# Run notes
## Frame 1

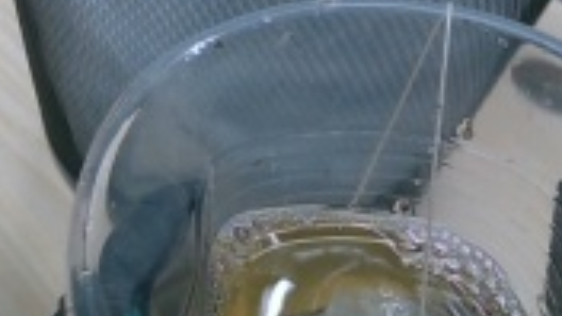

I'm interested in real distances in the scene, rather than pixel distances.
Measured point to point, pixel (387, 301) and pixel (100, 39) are 0.12 m apart.
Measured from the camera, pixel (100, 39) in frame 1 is 0.22 m away.
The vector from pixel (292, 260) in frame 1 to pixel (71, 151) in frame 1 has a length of 0.15 m.
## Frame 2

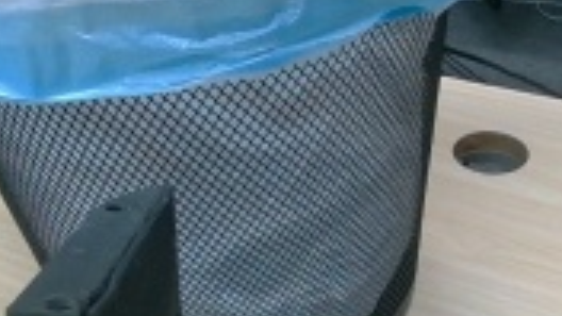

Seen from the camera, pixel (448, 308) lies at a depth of 0.36 m.
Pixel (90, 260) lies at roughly 0.08 m from the camera.
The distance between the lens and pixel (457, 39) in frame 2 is 2.00 m.
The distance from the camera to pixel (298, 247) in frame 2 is 0.26 m.
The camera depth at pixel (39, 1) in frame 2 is 0.17 m.
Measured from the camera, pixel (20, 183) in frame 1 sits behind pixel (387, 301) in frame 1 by 0.14 m.
